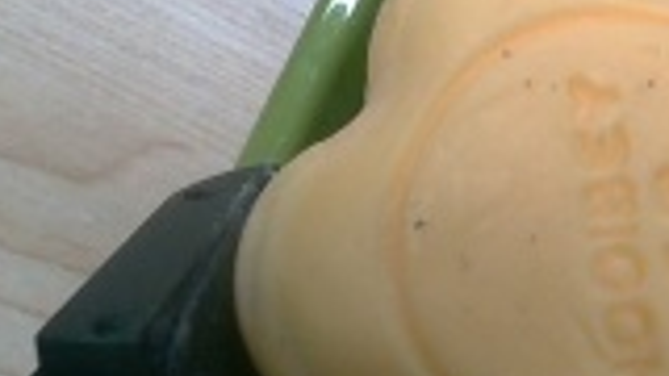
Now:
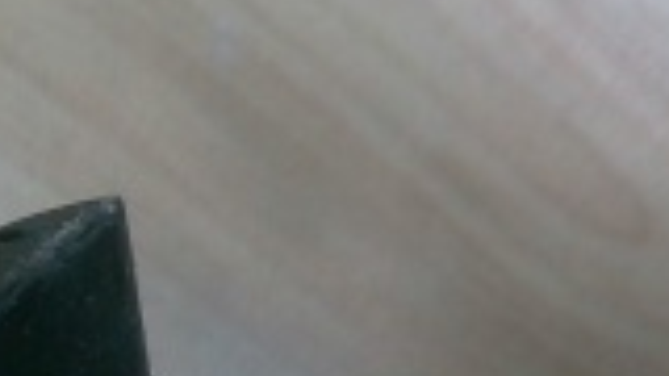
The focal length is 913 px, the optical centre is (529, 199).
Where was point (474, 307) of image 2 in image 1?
out of view
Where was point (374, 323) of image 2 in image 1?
out of view
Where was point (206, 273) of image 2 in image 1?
out of view
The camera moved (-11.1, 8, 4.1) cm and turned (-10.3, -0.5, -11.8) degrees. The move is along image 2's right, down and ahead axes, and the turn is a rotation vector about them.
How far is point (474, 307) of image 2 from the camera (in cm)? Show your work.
In image 1: out of view, so can't triangulate
Estimated depth ≈ 12.4 cm
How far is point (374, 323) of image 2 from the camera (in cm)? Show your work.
In image 1: out of view, so can't triangulate
Estimated depth ≈ 12.4 cm
